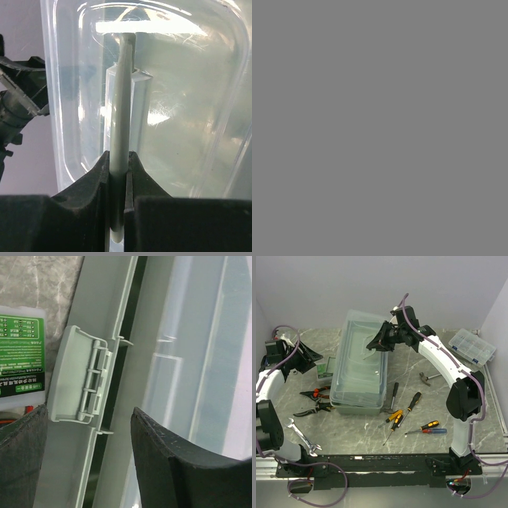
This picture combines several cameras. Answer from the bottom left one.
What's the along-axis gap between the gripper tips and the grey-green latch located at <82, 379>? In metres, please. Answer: around 0.06 metres
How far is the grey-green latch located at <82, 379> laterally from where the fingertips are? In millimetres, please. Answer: left 11 millimetres
